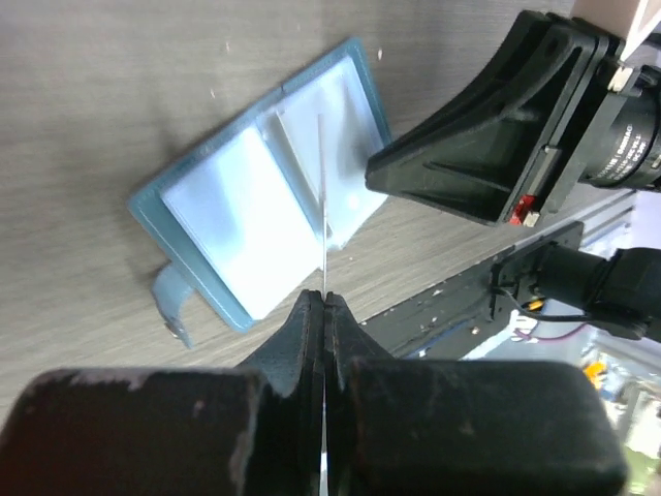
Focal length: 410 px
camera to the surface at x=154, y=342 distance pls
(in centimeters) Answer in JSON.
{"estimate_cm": 21.7}
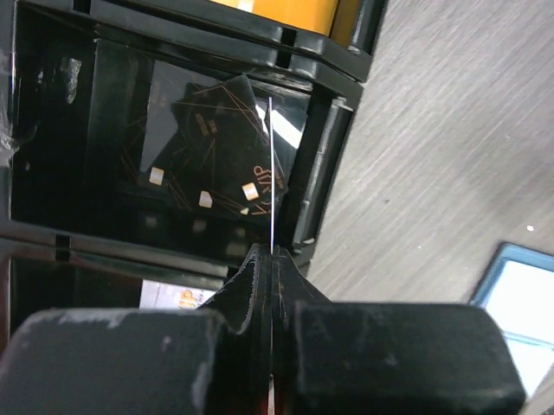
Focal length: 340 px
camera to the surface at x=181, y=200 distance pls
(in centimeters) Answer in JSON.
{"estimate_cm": 24.4}
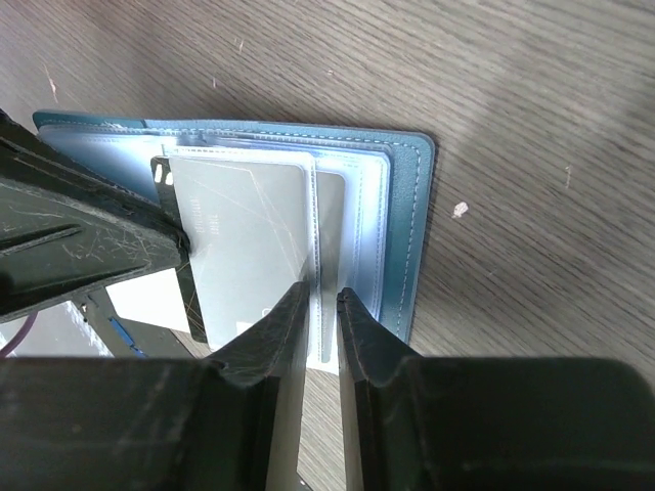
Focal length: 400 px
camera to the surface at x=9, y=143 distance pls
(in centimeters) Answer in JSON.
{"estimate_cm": 13.6}
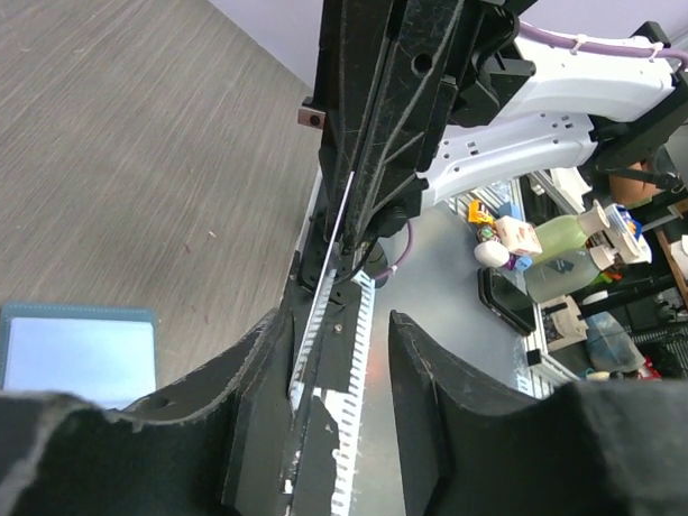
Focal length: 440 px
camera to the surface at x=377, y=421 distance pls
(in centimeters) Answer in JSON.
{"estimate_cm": 49.6}
